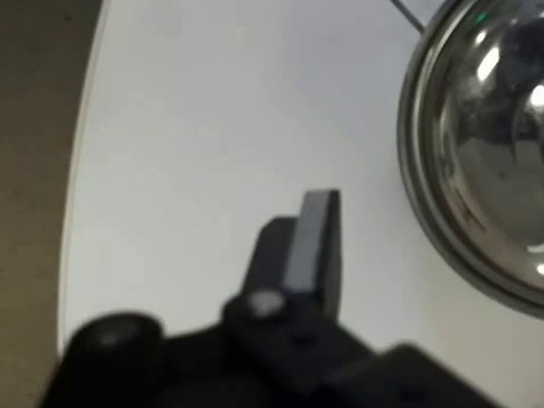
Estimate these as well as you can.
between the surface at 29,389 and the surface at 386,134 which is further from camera surface at 29,389
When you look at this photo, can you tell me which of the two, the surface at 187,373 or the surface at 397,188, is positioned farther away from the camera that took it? surface at 397,188
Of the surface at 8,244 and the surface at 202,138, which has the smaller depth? surface at 202,138
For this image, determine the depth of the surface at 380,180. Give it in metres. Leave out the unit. 0.249
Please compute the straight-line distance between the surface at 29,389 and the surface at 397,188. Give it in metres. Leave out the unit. 1.053
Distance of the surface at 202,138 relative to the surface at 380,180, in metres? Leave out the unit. 0.054
